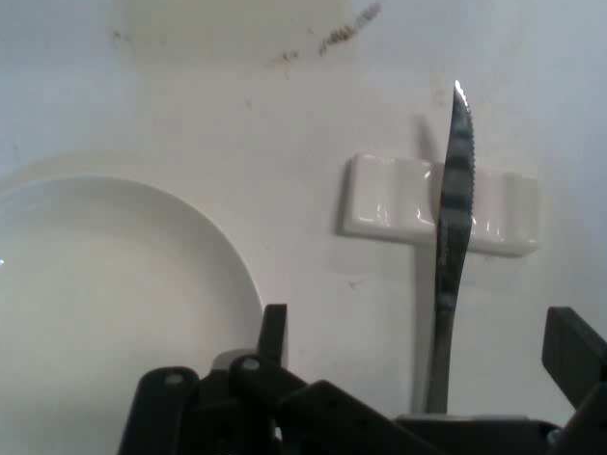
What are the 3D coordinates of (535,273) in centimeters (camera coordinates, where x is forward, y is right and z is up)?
(30.7, 12.1, -2.4)

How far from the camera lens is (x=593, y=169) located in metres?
0.32

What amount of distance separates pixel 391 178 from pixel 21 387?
0.21m

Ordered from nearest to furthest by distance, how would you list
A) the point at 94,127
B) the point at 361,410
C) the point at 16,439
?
1. the point at 361,410
2. the point at 16,439
3. the point at 94,127

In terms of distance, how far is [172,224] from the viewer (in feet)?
0.95

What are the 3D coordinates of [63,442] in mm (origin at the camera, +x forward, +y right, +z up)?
(278, -113, -102)

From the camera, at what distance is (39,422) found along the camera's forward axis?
27.8 cm

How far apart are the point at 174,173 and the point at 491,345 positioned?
0.19 meters

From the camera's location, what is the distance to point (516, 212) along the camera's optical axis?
0.30 metres

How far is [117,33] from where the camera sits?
0.32m

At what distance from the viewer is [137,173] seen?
0.31 metres

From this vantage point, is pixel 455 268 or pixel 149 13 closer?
pixel 455 268

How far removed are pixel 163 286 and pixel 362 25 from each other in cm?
18.0

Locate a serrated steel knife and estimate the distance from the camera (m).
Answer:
(451, 246), 0.293 m

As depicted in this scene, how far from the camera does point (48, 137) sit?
30.9 centimetres

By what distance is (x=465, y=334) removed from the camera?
300mm

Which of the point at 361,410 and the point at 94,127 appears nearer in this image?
the point at 361,410

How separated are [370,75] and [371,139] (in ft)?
0.12
